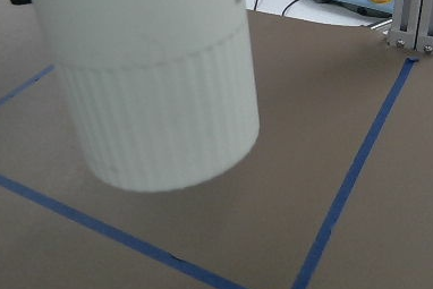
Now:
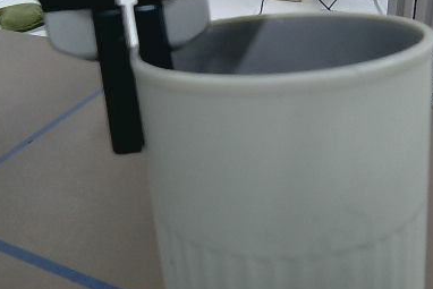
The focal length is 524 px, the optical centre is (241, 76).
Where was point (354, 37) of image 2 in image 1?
moved
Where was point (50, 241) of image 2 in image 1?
[50, 179]
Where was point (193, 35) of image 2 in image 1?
moved
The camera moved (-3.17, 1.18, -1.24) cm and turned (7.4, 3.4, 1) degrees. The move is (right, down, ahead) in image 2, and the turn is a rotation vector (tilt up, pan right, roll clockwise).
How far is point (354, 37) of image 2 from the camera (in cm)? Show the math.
In image 1: it moved, so can't triangulate
Depth ≈ 19.1 cm
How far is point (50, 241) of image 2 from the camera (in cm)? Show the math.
In image 1: (50, 179)
Lens distortion: small
Without the rotation = (50, 179) rotated by (-7.4, -3.4, -1) degrees = (9, 259)
Shift in x = 9 − 50 = -41 px
Pixels from centre = 9 − 241 = -232 px
Depth = (focal length × move right − pixels from centre × move ahead) ÷ shift = (524 × (-3.17) − (-232) × (-1.24)) ÷ (-41) = (-1661.08 − 287.68) ÷ (-41) = -1948.76 ÷ (-41) = 47.5 cm
